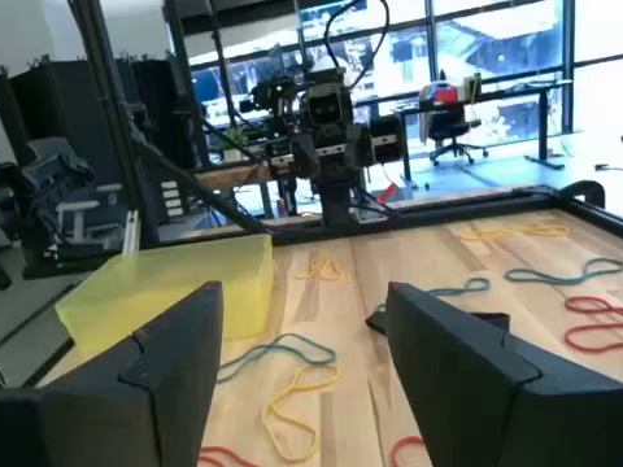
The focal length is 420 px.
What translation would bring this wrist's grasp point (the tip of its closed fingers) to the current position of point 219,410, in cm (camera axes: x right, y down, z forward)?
(-8.2, 14.0, 26.2)

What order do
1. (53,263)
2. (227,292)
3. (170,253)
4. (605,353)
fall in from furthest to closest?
1. (53,263)
2. (170,253)
3. (227,292)
4. (605,353)

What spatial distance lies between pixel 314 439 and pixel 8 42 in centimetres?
413.1

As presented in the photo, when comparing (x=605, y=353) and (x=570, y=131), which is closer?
(x=605, y=353)

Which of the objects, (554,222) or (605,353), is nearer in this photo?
(605,353)

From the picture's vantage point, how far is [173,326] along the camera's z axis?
0.08 m

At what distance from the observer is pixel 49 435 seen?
0.113ft

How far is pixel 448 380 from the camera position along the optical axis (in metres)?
0.08

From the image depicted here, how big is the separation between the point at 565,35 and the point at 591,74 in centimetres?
40.7

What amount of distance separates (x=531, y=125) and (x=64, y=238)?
4.16 meters

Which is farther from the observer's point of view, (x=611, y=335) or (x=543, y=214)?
(x=543, y=214)

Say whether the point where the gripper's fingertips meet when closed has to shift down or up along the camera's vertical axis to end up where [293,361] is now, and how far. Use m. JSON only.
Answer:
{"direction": "down", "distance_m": 0.111}

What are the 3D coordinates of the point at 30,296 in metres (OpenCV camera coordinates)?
(-1.965, 0.441, 2.768)

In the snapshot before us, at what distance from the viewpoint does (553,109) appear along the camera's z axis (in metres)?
3.96

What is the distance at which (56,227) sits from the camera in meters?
0.81

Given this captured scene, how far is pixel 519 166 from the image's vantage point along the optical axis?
12.349 feet

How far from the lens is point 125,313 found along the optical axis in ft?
1.56

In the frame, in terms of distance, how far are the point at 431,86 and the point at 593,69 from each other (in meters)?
1.37

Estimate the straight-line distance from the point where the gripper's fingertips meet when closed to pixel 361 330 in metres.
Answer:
0.37

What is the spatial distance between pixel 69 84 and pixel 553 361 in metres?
2.03

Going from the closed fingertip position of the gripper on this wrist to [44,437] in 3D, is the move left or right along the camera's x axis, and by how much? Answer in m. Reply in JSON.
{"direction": "left", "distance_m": 0.023}

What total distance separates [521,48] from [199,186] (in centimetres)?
400.7

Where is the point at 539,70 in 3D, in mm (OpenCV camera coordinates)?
(1985, -1431, 3887)

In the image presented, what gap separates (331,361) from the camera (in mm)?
423

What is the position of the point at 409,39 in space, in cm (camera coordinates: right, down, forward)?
(86.2, -173.1, 385.3)

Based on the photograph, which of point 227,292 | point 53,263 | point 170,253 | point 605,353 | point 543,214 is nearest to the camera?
point 605,353

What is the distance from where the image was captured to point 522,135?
158.97 inches
